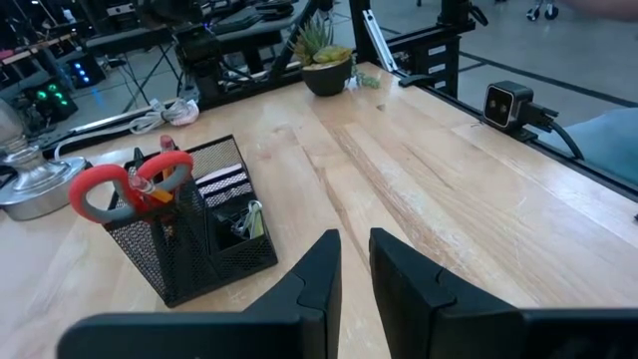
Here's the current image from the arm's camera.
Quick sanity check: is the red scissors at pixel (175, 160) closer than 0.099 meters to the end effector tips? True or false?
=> false
